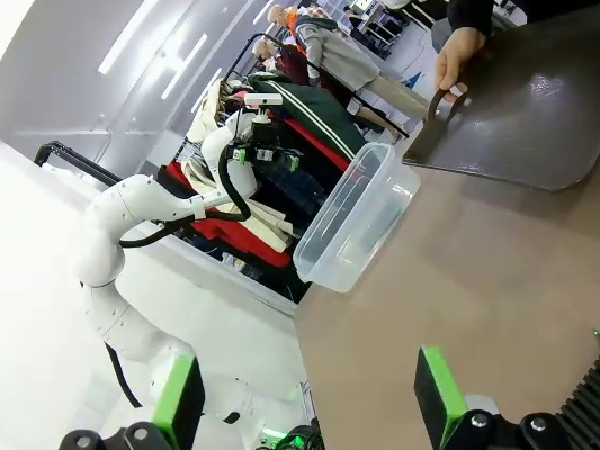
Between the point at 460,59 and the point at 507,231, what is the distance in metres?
0.32

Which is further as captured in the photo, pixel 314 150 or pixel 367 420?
pixel 314 150

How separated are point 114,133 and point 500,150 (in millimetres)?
4461

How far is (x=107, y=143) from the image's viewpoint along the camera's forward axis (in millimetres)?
4126

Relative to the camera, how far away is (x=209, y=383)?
92.4 centimetres

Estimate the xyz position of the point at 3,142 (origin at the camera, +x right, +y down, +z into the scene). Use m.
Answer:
(-1.814, -0.532, 1.993)

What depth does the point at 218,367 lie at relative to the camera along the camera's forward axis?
1949 millimetres

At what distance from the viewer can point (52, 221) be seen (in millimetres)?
1718

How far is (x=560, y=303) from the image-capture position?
1.162ft

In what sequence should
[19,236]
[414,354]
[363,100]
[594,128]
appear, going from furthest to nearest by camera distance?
[363,100] > [19,236] > [414,354] > [594,128]

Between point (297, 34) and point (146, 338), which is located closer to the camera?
point (146, 338)

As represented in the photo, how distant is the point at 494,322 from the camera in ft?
1.40

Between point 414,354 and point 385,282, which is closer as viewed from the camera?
point 414,354

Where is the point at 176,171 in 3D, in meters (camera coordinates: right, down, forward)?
(-0.658, -0.289, 2.087)

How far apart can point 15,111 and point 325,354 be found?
2419 millimetres

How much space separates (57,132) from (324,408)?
3131 mm

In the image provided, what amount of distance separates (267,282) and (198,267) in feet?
2.00

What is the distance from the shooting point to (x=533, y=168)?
1.263 feet

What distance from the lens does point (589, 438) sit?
0.736 feet

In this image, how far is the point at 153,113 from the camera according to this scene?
16.815ft

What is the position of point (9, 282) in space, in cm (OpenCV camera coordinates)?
(-133.6, 24.9, 151.8)

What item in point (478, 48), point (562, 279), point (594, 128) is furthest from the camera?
point (478, 48)

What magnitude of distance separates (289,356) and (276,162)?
1552mm
